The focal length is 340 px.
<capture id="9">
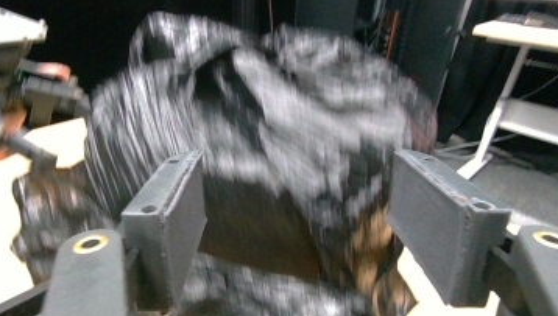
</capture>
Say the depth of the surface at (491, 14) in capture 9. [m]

1.57

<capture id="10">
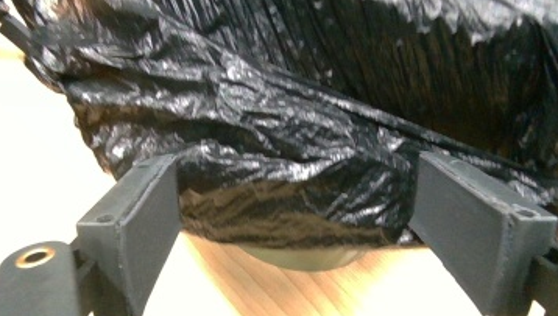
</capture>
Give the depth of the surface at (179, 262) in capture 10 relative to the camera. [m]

0.23

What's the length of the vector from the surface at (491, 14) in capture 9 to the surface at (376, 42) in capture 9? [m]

0.58

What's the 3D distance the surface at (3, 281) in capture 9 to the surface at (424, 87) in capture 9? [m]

1.85

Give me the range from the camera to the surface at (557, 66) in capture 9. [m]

1.56

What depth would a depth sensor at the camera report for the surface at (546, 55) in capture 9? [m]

1.55

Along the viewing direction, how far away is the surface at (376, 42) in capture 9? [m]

1.98

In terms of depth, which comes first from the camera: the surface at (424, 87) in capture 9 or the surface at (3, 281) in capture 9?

surface at (3, 281) in capture 9

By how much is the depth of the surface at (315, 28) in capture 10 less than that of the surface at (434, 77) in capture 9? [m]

1.61

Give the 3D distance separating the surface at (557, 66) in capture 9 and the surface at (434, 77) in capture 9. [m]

0.51

